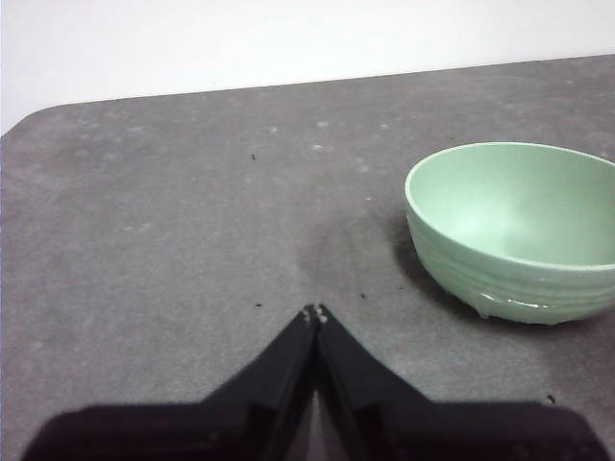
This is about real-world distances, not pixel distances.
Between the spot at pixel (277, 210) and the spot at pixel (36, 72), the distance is 0.54 m.
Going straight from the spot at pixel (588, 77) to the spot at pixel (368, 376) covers 0.78 m.
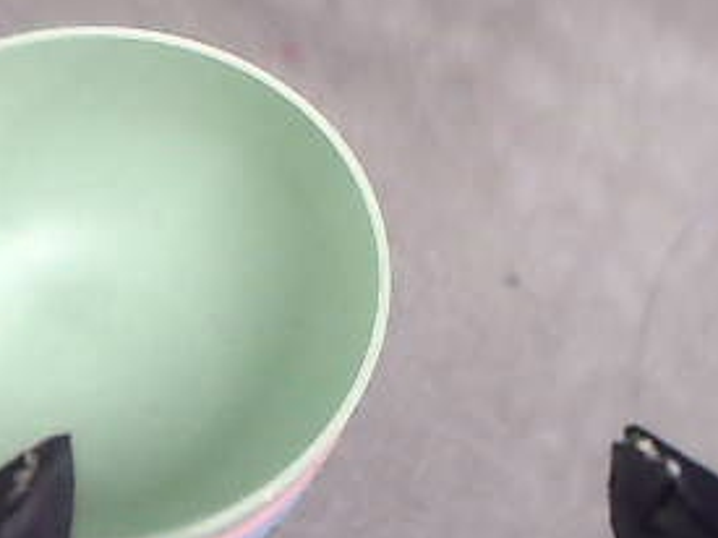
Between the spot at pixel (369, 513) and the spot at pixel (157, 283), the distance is 0.11 m.
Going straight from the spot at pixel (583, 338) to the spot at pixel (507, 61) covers 0.14 m.
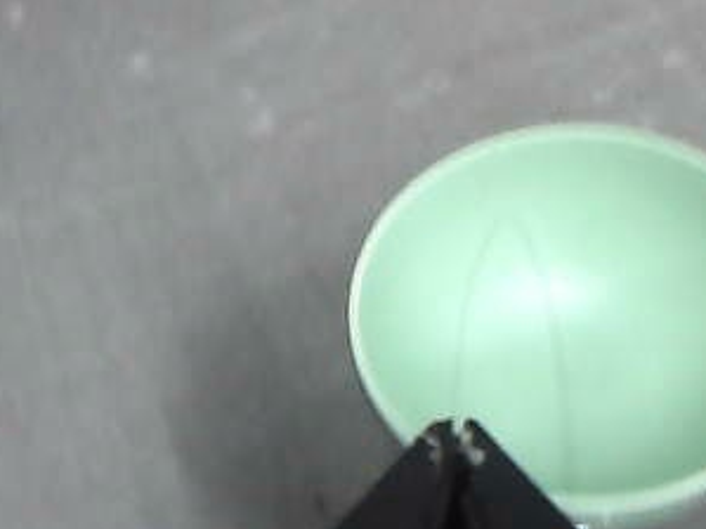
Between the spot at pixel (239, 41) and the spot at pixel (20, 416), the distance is 0.22 m.
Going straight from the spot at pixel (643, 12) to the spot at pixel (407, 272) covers 0.23 m.
